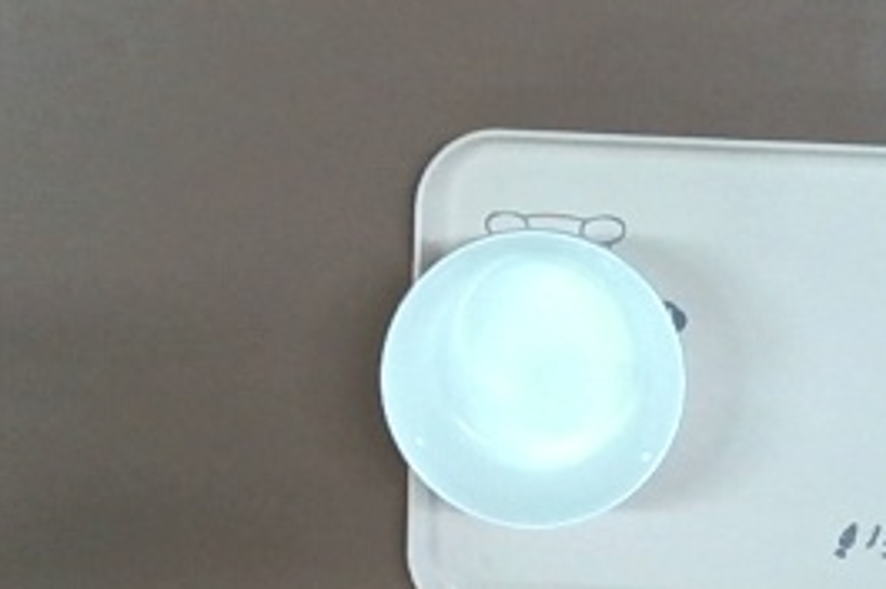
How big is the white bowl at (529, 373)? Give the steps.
Real size ≈ 11.9 cm
Opposite edges: (382, 379), (683, 379)
Size in pixels = 683 - 382 = 301 px
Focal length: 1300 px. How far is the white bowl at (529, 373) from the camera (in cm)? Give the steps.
Distance = focal length · real size / size in pixels = 1300 · 11.9 / 301 = 51.4 cm
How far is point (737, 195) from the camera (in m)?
0.549
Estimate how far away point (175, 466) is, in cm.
57.7
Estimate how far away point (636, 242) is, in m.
0.553
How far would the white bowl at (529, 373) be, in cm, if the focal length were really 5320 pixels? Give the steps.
Distance = focal length · real size / size in pixels = 5320 · 11.9 / 301 = 210.3 cm
